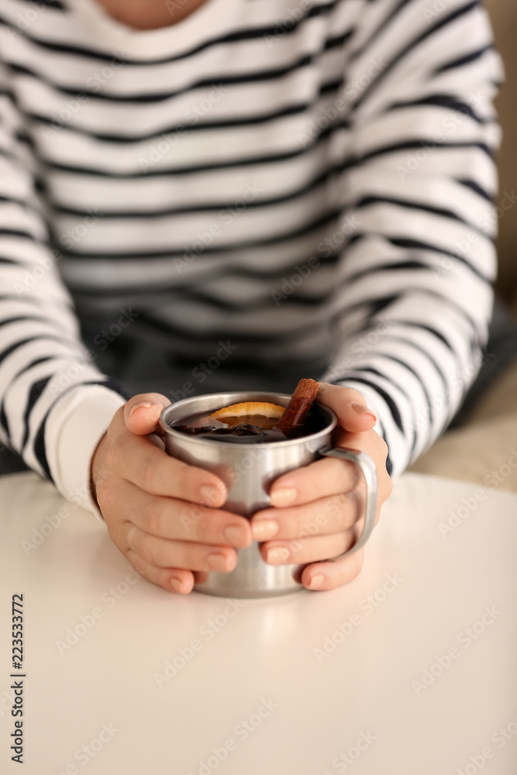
<question>Give me the width of the metal mug at (256, 484), please. Measure in cm. Number only.</question>
<answer>7</answer>
<question>Checking: how far is the orange slice at (249, 414) from the cinnamon stick at (298, 405)? Measure in cm. Number only.</question>
<answer>3</answer>
<question>What's the range from the camera to the metal mug at (256, 484)? Measure in cm. Number only.</question>
<answer>51</answer>
